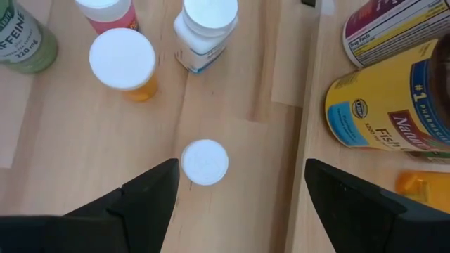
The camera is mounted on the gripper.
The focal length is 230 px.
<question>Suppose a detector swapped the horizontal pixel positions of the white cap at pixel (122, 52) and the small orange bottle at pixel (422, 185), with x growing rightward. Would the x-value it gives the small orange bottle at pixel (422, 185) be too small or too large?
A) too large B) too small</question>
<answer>B)</answer>
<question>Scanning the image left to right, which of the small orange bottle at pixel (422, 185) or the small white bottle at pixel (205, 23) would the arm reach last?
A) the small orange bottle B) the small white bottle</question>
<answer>A)</answer>
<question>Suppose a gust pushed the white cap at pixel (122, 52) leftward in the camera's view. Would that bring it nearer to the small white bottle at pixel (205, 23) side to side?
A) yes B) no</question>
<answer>B)</answer>
